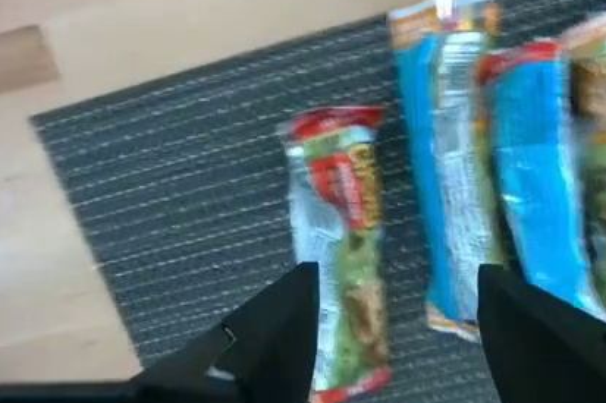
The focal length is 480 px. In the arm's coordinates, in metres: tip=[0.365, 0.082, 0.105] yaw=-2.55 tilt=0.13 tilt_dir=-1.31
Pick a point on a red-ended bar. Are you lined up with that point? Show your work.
Red-ended bar: at (339, 249)
Going straight down, the gripper lands at: (373, 206)
Offset right in the picture ~ -0.014 m
Offset up in the picture ~ -0.019 m
Picture right, in the arm's axes = (cos(yaw), sin(yaw)) = (cos(-2.55), sin(-2.55)) = (-0.830, -0.558)
Picture up, in the arm's axes = (-sin(yaw), cos(yaw)) = (0.558, -0.830)
Move = offset right * picture right + offset up * picture up = -0.014 * (-0.830, -0.558) + (-0.019) * (0.558, -0.830) = (0.001, 0.024) m
Goal = tip + move = (0.365, 0.082) + (0.001, 0.024) = (0.366, 0.106) m
Length of the move = sqrt(0.001**2 + 0.024**2) = 0.024 m
Lined up (within 0.02 m)? 0.024 >= 0.02, so no
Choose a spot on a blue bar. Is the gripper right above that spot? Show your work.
Blue bar: at (446, 166)
Going straight down, the gripper lands at: (373, 206)
Offset right in the picture ~ 0.026 m
Offset up in the picture ~ 0.016 m
Picture right, in the arm's axes = (cos(yaw), sin(yaw)) = (cos(-2.55), sin(-2.55)) = (-0.830, -0.558)
Picture up, in the arm's axes = (-sin(yaw), cos(yaw)) = (0.558, -0.830)
Move = offset right * picture right + offset up * picture up = 0.026 * (-0.830, -0.558) + 0.016 * (0.558, -0.830) = (-0.013, -0.028) m
Goal = tip + move = (0.365, 0.082) + (-0.013, -0.028) = (0.352, 0.054) m
Length of the move = sqrt((-0.013)**2 + (-0.028)**2) = 0.031 m
Lined up (within 0.02 m)? 0.031 >= 0.02, so no
